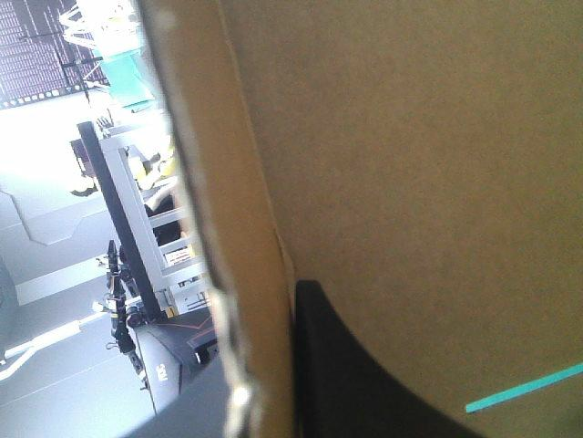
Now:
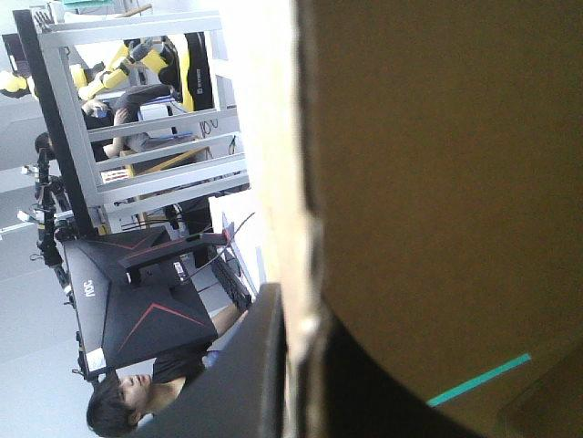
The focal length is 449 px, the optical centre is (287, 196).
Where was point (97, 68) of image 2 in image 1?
[155, 159]
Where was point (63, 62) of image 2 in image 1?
[122, 160]
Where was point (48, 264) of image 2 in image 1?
[123, 351]
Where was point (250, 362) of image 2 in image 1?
on the gripper
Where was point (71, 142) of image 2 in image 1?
[134, 231]
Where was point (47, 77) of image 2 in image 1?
[110, 175]
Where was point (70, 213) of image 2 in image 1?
[139, 298]
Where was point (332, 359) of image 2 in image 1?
on the gripper
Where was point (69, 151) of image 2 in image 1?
[133, 239]
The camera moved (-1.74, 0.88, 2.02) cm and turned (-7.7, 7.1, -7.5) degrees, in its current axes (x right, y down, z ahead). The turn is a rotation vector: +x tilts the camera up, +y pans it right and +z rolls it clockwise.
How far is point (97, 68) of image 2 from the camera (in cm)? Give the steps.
In image 1: (155, 159)
Lens distortion: small
With the camera's turn undone = (155, 159) rotated by (7.7, -7.1, 7.5) degrees = (99, 72)
Shift in y = 72 - 68 = 4 px, too small to triangulate
Depth: about 339.5 cm
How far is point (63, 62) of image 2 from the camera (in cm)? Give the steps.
In image 1: (122, 160)
Lens distortion: small
With the camera's turn undone = (122, 160) rotated by (7.7, -7.1, 7.5) degrees = (61, 67)
Shift in y = 67 - 62 = 5 px, too small to triangulate
Depth: about 158.1 cm
